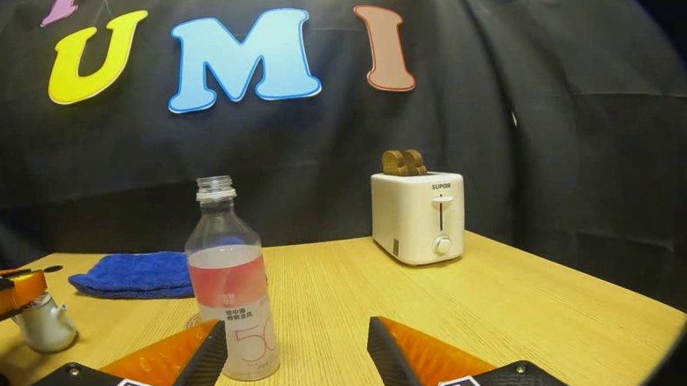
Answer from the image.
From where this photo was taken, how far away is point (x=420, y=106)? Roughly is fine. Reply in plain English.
The camera sees point (x=420, y=106) at a depth of 695 millimeters.
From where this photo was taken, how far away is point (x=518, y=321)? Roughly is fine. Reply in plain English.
The camera sees point (x=518, y=321) at a depth of 235 millimeters.
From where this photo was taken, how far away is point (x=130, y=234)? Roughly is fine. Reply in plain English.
The camera sees point (x=130, y=234) at a depth of 547 millimeters.
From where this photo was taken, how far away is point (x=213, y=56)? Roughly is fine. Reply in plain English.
The camera sees point (x=213, y=56) at a depth of 568 millimeters.
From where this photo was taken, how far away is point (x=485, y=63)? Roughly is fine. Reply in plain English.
The camera sees point (x=485, y=63) at a depth of 678 millimeters.
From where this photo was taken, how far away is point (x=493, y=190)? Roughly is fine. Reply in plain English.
The camera sees point (x=493, y=190) at a depth of 717 millimeters.
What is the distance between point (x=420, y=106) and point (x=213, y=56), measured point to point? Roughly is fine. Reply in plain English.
Taking depth into account, point (x=420, y=106) and point (x=213, y=56) are 544 millimeters apart.
